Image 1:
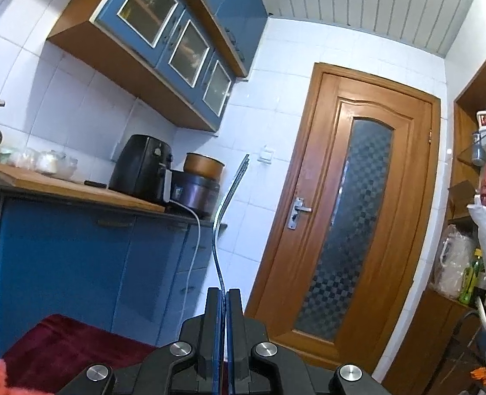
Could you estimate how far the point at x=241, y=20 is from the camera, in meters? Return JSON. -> {"answer_m": 1.35}
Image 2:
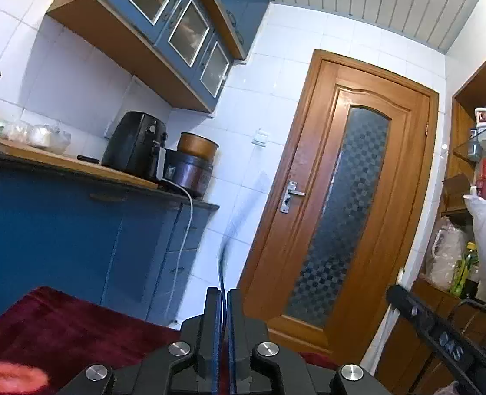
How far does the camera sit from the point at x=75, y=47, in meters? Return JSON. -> {"answer_m": 0.85}
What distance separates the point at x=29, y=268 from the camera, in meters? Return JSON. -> {"answer_m": 0.47}
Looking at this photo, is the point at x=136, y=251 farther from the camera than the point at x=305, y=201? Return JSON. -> {"answer": false}
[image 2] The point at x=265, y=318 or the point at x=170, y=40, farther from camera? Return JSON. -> {"answer": "point at x=265, y=318"}
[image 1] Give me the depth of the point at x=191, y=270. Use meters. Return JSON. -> {"answer_m": 1.30}
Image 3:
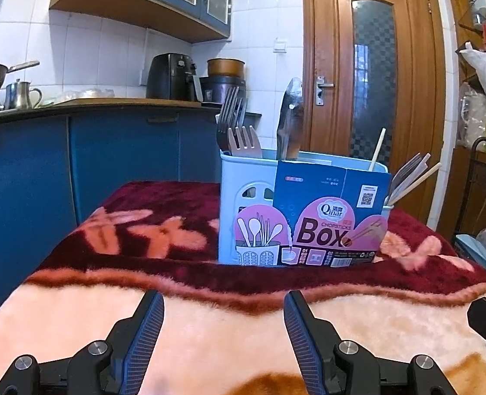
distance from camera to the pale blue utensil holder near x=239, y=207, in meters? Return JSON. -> {"answer_m": 0.25}
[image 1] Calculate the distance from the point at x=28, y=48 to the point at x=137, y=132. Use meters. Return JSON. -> {"answer_m": 0.81}
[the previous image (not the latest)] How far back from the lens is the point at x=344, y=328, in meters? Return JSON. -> {"answer_m": 1.30}
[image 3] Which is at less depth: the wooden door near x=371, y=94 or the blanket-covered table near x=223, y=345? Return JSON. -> {"answer": "blanket-covered table"}
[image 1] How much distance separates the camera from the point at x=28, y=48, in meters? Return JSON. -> {"answer_m": 0.64}
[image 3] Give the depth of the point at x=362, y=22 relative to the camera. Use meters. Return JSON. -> {"answer_m": 1.23}
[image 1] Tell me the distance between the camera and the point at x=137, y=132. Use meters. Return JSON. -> {"answer_m": 1.39}
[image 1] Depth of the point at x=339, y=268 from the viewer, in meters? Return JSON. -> {"answer_m": 1.36}
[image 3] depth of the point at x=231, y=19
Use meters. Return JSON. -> {"answer_m": 1.53}
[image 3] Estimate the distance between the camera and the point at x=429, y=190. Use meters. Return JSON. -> {"answer_m": 1.30}
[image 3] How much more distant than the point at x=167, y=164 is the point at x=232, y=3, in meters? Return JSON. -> {"answer_m": 0.53}
